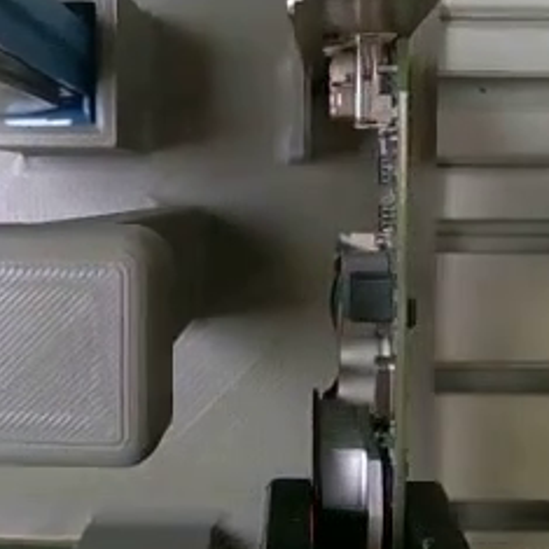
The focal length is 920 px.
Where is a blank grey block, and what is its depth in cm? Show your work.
Location: (54, 318)
Endpoints: (57, 225), (57, 463)
Span in the image = 463 - 225 = 238 px
Actual span ≈ 2.8 cm
Distance = focal length * actual span / span in the image = 920 * 2.8 / 238 = 10.8 cm
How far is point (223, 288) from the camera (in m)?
0.249
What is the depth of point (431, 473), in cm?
25.8
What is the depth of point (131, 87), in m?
0.222
